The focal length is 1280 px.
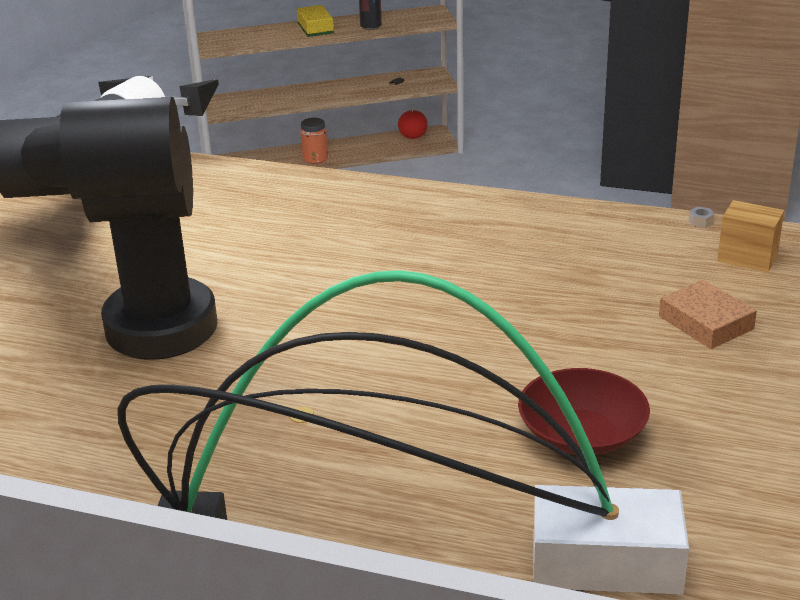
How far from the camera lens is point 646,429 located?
3.894 ft

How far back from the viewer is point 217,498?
1073mm

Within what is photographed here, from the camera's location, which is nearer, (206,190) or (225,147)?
(206,190)

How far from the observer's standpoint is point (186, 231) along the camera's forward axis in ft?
5.037

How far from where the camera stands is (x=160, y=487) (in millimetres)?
1038

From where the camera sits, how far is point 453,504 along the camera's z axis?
3.635 ft

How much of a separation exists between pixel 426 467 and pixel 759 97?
1.899 metres

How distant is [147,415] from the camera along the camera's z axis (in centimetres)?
123.0

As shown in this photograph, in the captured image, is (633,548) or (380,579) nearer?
(380,579)

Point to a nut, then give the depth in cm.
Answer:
(701, 217), 149.6 cm

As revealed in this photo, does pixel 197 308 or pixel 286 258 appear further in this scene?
pixel 286 258

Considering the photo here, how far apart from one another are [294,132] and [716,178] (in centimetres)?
114.0

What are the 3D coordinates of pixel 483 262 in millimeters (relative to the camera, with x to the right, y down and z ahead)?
(95, -43, 1452)

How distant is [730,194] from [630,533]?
2.062 metres

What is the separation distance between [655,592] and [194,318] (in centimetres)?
55.1

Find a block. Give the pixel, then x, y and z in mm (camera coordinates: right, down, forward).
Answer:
(750,235), at (385, -71, 1401)

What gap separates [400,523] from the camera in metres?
1.090

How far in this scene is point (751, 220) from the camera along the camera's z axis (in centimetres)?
139.7

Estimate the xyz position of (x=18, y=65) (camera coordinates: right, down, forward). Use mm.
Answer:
(-1142, -702, 3822)
